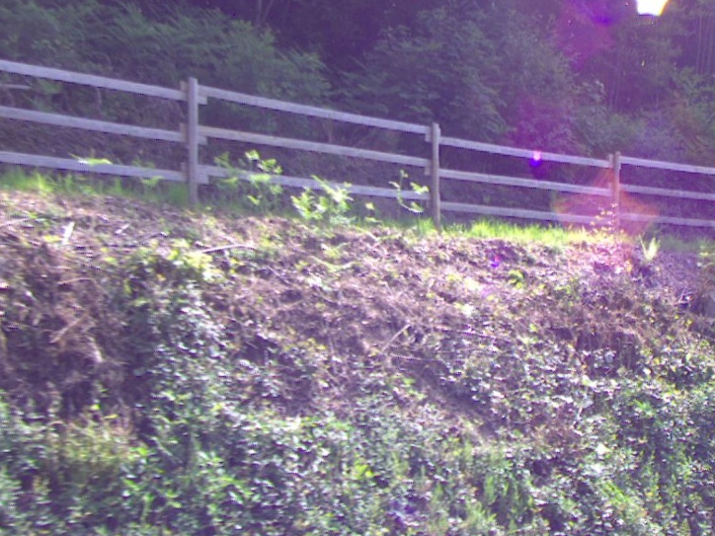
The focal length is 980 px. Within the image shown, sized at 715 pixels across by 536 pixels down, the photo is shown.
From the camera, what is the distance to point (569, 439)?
744 centimetres

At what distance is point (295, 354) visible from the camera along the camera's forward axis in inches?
272

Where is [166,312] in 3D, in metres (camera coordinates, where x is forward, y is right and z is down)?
(6.36, -1.20, 0.28)

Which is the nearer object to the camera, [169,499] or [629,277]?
[169,499]

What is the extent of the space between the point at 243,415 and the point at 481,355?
2406mm

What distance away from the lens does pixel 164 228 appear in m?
6.94

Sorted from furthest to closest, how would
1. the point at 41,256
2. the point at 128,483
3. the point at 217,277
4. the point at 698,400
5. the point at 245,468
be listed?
the point at 698,400
the point at 217,277
the point at 41,256
the point at 245,468
the point at 128,483

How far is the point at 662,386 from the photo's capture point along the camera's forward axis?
8.41 m

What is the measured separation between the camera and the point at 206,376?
6.19m

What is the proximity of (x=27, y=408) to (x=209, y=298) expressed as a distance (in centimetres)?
159

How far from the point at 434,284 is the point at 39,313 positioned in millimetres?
3527

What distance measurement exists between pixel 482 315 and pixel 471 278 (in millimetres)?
607

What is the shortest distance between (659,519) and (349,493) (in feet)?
8.82

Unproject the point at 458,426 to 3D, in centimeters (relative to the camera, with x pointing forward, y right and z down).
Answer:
(701, 74, 111)

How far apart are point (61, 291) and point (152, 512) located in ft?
4.72

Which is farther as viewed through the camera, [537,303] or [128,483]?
[537,303]

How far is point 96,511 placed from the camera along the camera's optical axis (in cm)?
528

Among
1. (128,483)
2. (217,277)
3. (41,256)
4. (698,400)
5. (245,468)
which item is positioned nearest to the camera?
(128,483)

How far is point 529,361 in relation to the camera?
8062 mm

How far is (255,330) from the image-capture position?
690 centimetres

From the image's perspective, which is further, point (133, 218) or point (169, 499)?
point (133, 218)

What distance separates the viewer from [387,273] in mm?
8191

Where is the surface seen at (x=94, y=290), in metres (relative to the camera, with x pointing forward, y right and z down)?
(6.17, -1.59, 0.14)
